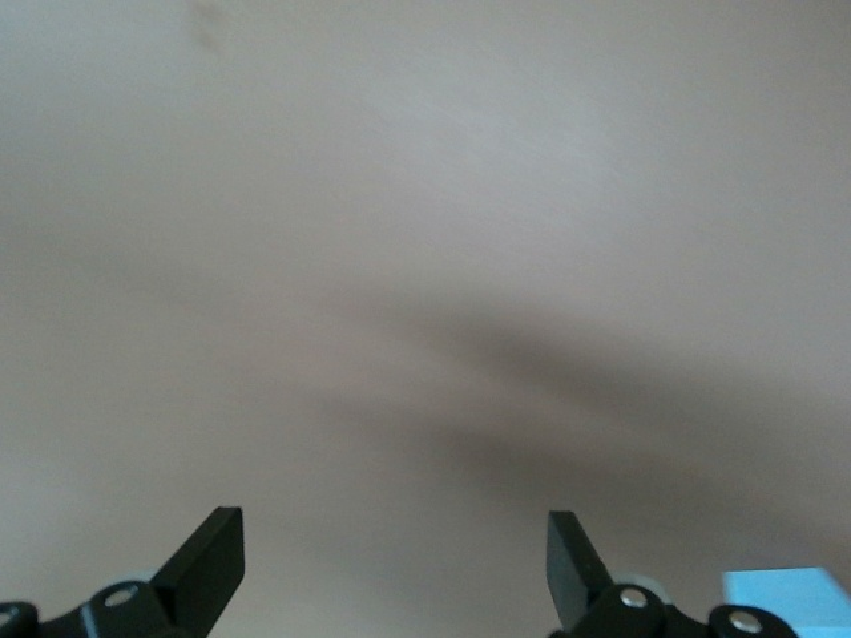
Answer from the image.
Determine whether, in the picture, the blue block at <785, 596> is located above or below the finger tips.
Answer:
The blue block at <785, 596> appears below the finger tips in the picture.
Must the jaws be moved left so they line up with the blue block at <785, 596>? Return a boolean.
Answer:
false
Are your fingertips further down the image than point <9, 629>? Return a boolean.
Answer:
False.
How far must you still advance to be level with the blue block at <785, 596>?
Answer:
In the pointing direction, the distance still to close between the jaws and the blue block at <785, 596> is 18.5 centimeters.
